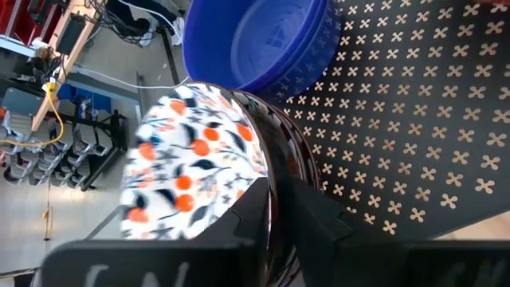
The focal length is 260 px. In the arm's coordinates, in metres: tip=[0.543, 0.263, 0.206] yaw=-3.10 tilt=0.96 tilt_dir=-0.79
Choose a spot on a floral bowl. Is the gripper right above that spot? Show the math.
Floral bowl: at (195, 164)
Going straight down, the gripper lands at: (346, 200)
Offset right in the picture: about -0.053 m
Offset up in the picture: about 0.018 m
Picture right, in the arm's axes = (cos(yaw), sin(yaw)) = (cos(-3.10), sin(-3.10)) = (-0.999, -0.042)
Picture up, in the arm's axes = (-sin(yaw), cos(yaw)) = (0.042, -0.999)
Move = offset right * picture right + offset up * picture up = -0.053 * (-0.999, -0.042) + 0.018 * (0.042, -0.999) = (0.054, -0.016) m
Goal = tip + move = (0.543, 0.263) + (0.054, -0.016) = (0.597, 0.247) m
Distance to move = sqrt(0.054^2 + (-0.016)^2) = 0.056 m
Lined up (within 0.02 m)? 0.056 >= 0.02, so no
